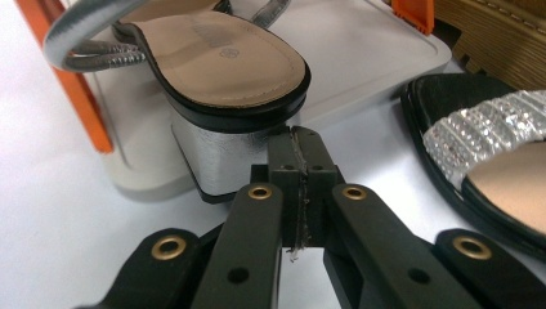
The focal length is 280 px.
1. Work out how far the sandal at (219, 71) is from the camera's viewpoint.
10 cm
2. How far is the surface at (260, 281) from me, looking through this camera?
5 cm
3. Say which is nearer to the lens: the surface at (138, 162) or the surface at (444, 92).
the surface at (138, 162)
